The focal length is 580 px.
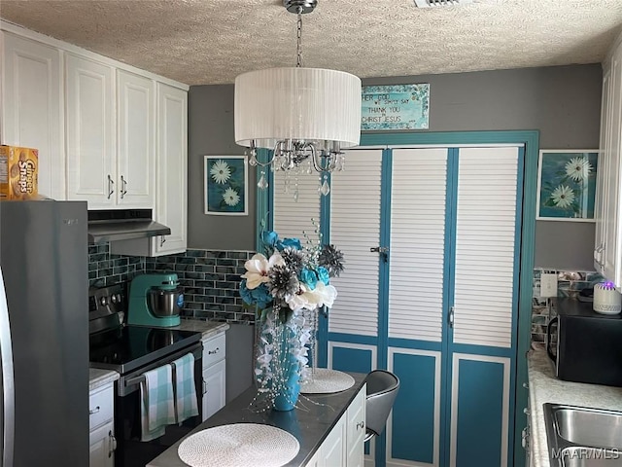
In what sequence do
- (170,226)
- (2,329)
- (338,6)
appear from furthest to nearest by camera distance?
(170,226) → (338,6) → (2,329)

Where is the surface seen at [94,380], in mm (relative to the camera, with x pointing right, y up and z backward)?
(-982, -669, -2641)

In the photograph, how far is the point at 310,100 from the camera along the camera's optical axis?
6.05 feet

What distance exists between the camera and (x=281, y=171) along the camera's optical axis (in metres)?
3.68

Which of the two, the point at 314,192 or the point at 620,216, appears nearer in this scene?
the point at 620,216

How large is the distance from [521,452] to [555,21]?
7.51ft

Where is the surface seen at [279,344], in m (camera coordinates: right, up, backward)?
(-0.11, -0.40, -2.11)

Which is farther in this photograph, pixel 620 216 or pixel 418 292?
pixel 418 292

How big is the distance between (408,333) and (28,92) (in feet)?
7.81

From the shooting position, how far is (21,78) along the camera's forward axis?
2.51m

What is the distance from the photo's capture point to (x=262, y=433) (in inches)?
77.2

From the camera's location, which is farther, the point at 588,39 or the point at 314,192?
the point at 314,192

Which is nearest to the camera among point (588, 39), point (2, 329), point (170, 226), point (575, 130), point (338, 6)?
point (2, 329)

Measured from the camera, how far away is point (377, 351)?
140 inches

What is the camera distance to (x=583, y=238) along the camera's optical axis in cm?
314

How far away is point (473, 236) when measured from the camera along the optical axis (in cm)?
333

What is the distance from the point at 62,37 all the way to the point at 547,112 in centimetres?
249

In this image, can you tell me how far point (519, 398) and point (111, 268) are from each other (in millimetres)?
2542

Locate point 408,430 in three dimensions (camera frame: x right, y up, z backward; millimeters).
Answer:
(585, -1179, -3482)

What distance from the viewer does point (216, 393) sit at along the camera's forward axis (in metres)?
3.73

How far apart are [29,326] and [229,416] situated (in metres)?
0.77

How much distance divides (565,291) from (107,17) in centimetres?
265

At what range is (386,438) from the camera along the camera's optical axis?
138 inches
